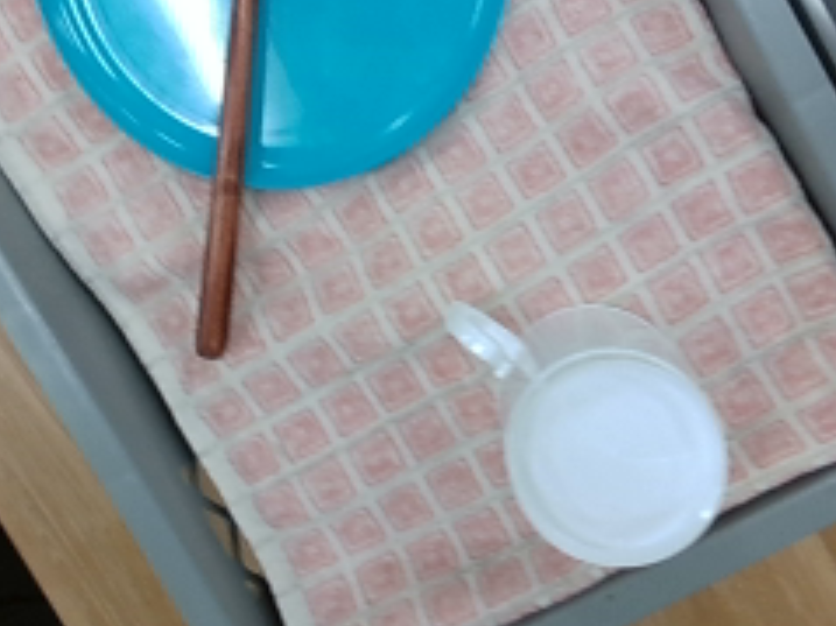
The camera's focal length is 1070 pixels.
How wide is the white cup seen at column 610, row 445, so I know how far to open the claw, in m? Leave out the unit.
0.061

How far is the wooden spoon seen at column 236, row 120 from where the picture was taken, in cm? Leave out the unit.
38.9

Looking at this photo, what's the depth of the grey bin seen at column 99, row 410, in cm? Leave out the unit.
39.9

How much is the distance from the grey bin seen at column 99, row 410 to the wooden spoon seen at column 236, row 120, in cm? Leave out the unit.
11.9

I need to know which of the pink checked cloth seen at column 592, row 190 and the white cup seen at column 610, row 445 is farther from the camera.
pink checked cloth

